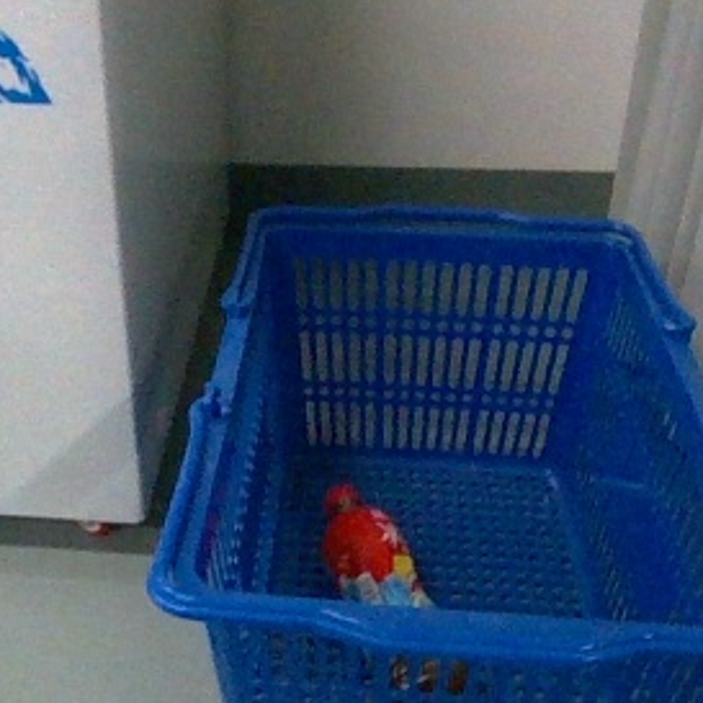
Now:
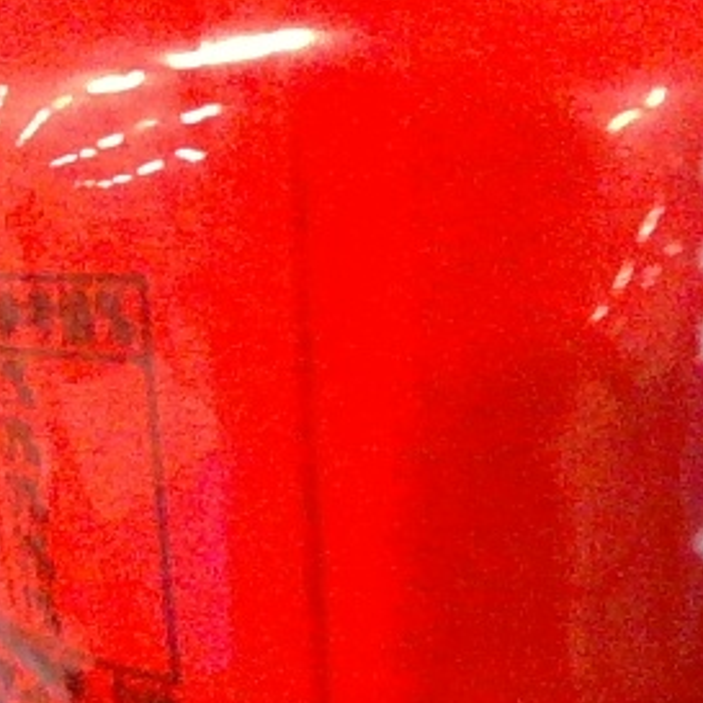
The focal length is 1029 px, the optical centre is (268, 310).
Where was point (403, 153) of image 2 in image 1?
out of view
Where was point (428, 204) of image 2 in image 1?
out of view
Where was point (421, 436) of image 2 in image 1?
out of view
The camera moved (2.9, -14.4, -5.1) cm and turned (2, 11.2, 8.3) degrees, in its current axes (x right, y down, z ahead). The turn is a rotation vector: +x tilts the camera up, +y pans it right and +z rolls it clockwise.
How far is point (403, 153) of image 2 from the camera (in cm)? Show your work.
Match in image 1: out of view, so can't triangulate
Depth by eye ≈ 8.3 cm
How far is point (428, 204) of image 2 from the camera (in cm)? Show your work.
Match in image 1: out of view, so can't triangulate
Depth by eye ≈ 8.3 cm
